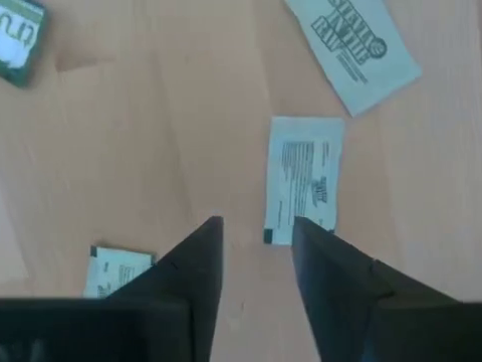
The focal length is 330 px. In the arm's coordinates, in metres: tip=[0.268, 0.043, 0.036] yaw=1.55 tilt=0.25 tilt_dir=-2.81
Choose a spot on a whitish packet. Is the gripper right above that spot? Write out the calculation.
Whitish packet: at (304, 180)
Spot straight below the gripper: (260, 211)
Error right in the image: about 0.019 m
Error up in the image: about 0.014 m
Image right, in the arm's axes = (cos(yaw), sin(yaw)) = (cos(1.55), sin(1.55)) = (0.021, 1.000)
Image up, in the arm's axes = (-sin(yaw), cos(yaw)) = (-1.000, 0.021)
Move = error right * image right + error up * image up = 0.019 * (0.021, 1.000) + 0.014 * (-1.000, 0.021) = (-0.014, 0.019) m
New position = tip + move = (0.268, 0.043) + (-0.014, 0.019) = (0.254, 0.062) m
Distance to move = sqrt((-0.014)^2 + 0.019^2) = 0.024 m
Lined up (within 0.02 m)? 0.024 >= 0.02, so no
